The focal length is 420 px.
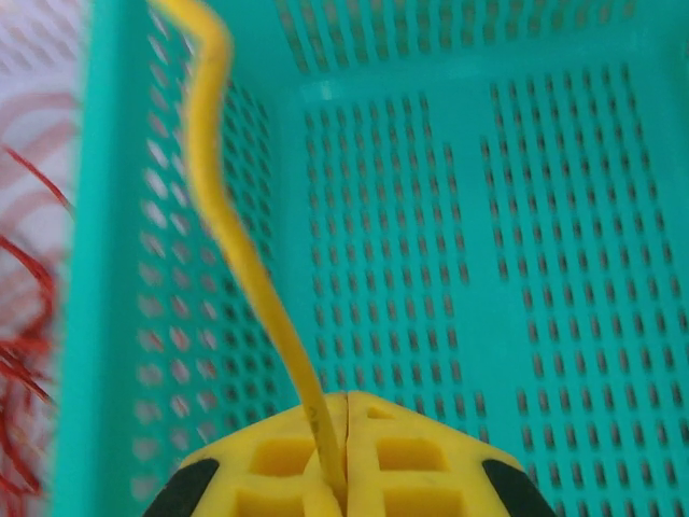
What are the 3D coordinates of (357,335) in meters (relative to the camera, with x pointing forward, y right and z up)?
(0.203, 0.004, -0.039)

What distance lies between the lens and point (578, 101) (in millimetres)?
207

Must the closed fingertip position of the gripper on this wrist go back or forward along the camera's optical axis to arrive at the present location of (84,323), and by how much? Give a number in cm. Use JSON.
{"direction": "forward", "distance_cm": 2.3}

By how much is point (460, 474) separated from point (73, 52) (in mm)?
301

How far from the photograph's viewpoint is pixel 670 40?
0.20m

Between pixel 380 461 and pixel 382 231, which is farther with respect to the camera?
pixel 382 231

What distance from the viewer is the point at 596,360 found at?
0.18 metres

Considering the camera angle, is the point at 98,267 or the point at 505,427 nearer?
the point at 98,267

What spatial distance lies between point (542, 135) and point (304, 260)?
5.28 inches

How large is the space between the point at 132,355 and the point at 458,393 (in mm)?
136

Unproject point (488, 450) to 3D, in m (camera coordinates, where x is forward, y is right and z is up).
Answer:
(0.066, 0.022, -0.031)

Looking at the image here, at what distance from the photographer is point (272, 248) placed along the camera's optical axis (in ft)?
0.68

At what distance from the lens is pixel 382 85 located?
8.81 inches

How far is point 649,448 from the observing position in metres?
0.17

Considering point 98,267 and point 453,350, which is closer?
point 98,267

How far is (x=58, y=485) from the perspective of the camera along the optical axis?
0.357 feet

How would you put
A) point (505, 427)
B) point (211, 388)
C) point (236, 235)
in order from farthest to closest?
1. point (505, 427)
2. point (211, 388)
3. point (236, 235)

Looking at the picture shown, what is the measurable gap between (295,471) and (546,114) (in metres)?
0.20

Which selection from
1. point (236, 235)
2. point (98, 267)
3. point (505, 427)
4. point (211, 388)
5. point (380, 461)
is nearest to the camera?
point (236, 235)

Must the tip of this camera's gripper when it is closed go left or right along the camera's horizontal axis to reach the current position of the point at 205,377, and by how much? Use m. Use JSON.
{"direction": "left", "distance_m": 0.054}

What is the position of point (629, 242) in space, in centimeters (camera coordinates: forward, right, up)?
(19.1, 12.8, 0.6)

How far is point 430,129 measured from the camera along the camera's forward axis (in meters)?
0.22

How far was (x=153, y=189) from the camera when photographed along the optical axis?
0.14 metres

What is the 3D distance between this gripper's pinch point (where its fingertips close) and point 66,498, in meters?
0.08

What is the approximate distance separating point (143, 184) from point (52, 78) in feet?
0.61

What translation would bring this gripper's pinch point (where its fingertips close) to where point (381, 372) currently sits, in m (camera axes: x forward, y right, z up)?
(0.105, 0.015, -0.020)

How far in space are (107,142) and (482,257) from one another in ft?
0.53
